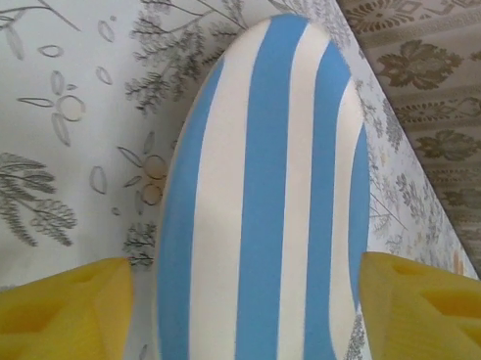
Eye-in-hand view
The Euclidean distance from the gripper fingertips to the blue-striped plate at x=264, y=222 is 6.9 centimetres.
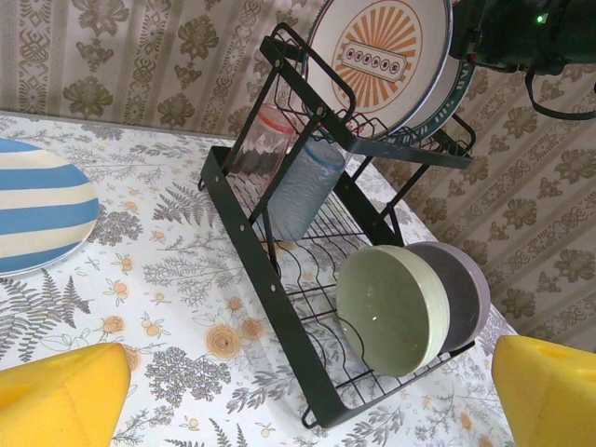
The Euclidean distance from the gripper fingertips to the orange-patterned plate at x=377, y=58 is 39.4 centimetres.
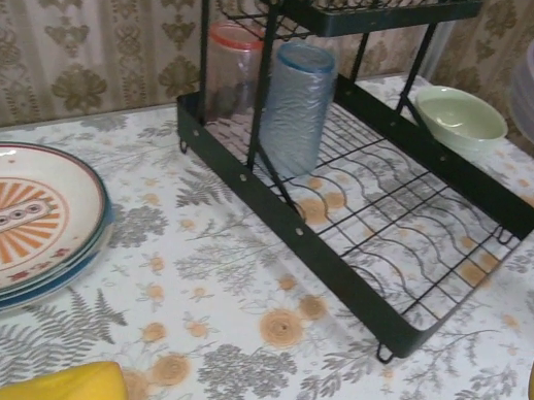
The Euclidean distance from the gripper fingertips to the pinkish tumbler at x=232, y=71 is 42.3 centimetres.
